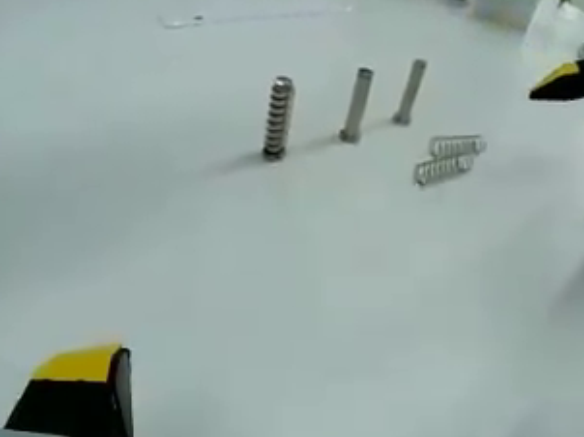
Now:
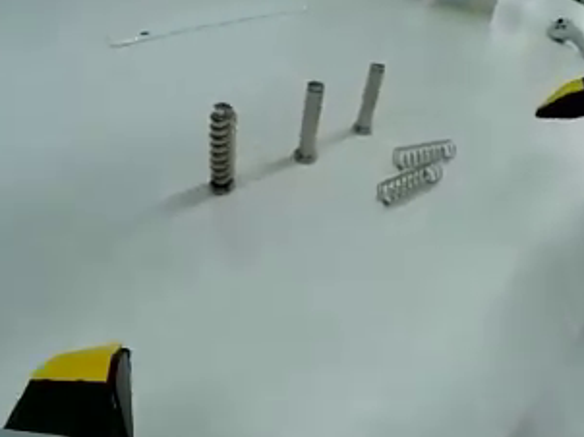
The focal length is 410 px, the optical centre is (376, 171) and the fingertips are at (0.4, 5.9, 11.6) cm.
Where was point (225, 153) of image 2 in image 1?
[281, 123]
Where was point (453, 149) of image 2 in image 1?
[483, 144]
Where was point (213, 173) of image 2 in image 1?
[267, 140]
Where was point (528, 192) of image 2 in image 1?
[550, 188]
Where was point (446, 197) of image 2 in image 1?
[476, 185]
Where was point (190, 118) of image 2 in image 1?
[241, 97]
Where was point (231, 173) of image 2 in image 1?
[283, 142]
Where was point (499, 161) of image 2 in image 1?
[526, 159]
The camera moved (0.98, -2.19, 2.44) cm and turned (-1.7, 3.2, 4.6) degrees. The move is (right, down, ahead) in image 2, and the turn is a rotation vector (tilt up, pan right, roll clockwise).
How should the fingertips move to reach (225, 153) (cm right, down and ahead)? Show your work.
Match in image 1: (281, 123)
Lens distortion: small
Corrected for the turn = (281, 123) rotated by (1.7, -3.2, -4.6) degrees = (252, 119)
Shift in y = 119 - 153 = -34 px
Pixels from centre = 119 - 171 = -52 px
Depth = (focal length · move down - pixels from centre · move ahead) / shift = (410 · (-2.19) - (-52) · 2.44) / (-34) = (-897.9 - (-126.88)) / (-34) = -771.02 / (-34) = 22.7 cm
Right of the camera ≈ -8.8 cm
Down from the camera ≈ -1.0 cm
Offset = (right, down, depth) - fingertips = (-8.8, -1.0, 22.7) - (0.4, 5.9, 11.6) = (-9.2, -6.9, 11.1) cm
Between the fingers? no
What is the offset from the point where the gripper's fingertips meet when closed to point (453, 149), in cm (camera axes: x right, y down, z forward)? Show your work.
Match in image 1: (483, 144)
Lens distortion: small
Corrected for the turn = (483, 144) rotated by (1.7, -3.2, -4.6) degrees = (456, 125)
Shift in y = 125 - 149 = -24 px
Pixels from centre = 125 - 171 = -46 px
Depth = (focal length · move down - pixels from centre · move ahead) / shift = (410 · (-2.19) - (-46) · 2.44) / (-24) = (-897.9 - (-112.24)) / (-24) = -785.66 / (-24) = 32.7 cm
Right of the camera ≈ 6.3 cm
Down from the camera ≈ -1.7 cm
Offset = (right, down, depth) - fingertips = (6.3, -1.7, 32.7) - (0.4, 5.9, 11.6) = (5.9, -7.6, 21.1) cm
Between the fingers? no
